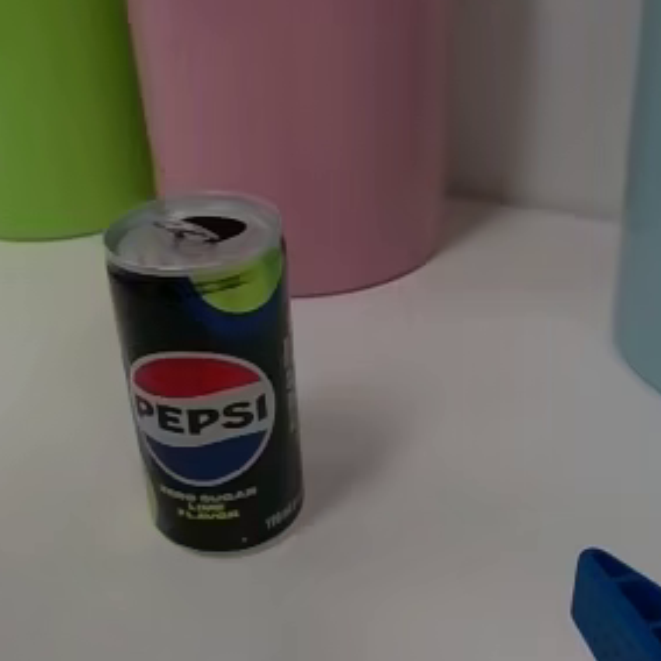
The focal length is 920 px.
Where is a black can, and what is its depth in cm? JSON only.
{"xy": [203, 313], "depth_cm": 24.6}
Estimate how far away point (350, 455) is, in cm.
32.8
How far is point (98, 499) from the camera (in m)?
0.321
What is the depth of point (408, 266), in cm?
44.0
